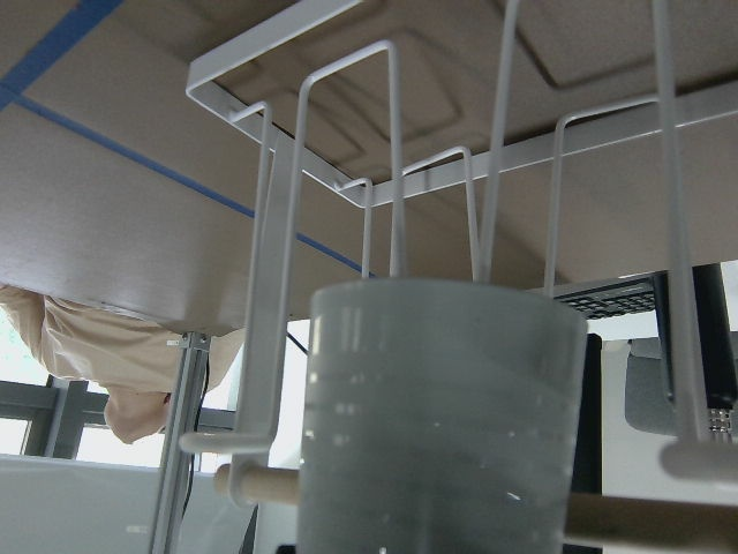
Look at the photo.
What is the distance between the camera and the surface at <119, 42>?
Approx. 22.1 centimeters

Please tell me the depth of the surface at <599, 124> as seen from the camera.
Approx. 24.9 centimeters

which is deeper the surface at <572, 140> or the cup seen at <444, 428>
The surface at <572, 140>

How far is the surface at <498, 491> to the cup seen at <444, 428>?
Approx. 1.7 centimeters

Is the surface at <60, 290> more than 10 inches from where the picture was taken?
Yes

